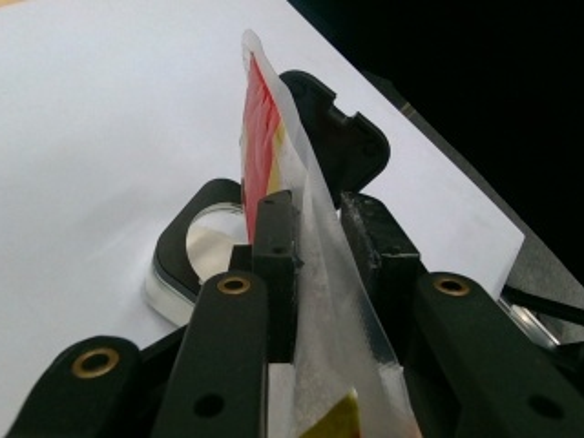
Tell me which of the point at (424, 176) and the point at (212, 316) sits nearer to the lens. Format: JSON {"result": "point at (212, 316)"}
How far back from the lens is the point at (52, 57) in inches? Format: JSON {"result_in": 12.4}
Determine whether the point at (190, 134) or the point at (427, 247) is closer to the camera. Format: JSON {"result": "point at (190, 134)"}
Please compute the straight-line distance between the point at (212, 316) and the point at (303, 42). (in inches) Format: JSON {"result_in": 17.2}
